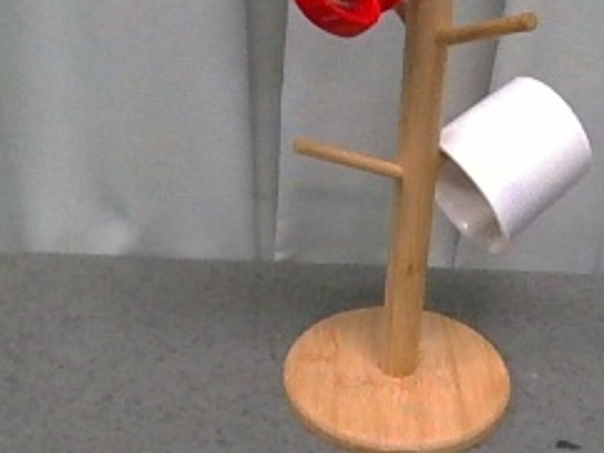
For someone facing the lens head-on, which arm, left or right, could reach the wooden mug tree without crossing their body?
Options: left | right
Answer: left
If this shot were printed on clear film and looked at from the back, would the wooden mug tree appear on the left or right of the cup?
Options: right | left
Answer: right
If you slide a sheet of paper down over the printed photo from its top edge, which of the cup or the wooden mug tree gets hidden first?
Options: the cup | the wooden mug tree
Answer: the cup
